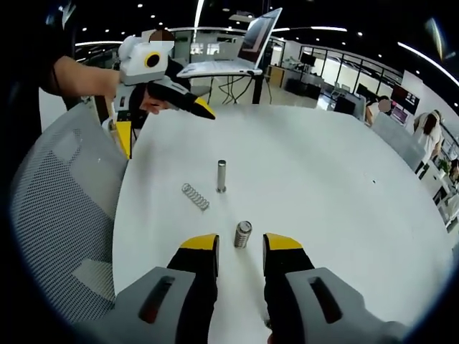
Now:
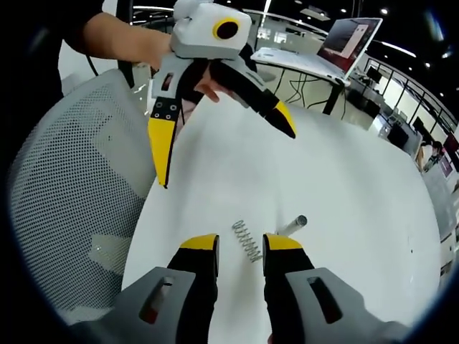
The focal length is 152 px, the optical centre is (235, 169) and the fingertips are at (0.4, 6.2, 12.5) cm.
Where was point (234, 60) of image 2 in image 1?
[162, 79]
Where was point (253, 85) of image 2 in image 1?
[177, 92]
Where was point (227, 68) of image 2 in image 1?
[158, 85]
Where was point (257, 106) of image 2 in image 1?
[183, 106]
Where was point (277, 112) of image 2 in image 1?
[197, 105]
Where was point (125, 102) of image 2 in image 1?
[92, 129]
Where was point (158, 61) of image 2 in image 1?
[112, 91]
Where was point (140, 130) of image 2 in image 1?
[105, 151]
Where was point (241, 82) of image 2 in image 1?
[169, 93]
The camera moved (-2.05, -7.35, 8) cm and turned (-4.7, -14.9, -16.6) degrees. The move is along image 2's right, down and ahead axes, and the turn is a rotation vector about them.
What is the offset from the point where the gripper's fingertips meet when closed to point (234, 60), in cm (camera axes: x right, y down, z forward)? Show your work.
Same point in image 1: (162, 79)
Lens distortion: too large to triangulate
Depth: about 15.1 cm
Right of the camera: about 0.0 cm
Down from the camera: about -13.4 cm
Offset = (right, down, depth) - fingertips = (0.0, -13.4, 15.1) - (0.4, 6.2, 12.5) = (-0.4, -19.6, 2.6) cm
Would closing now pinch that exact spot? no
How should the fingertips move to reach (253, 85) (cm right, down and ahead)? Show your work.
Same point in image 1: (177, 92)
Lens distortion: too large to triangulate
Depth: about 15.6 cm
Right of the camera: about 2.1 cm
Down from the camera: about -9.8 cm
Offset = (right, down, depth) - fingertips = (2.1, -9.8, 15.6) - (0.4, 6.2, 12.5) = (1.7, -16.0, 3.1) cm
Would closing now pinch that exact spot? no
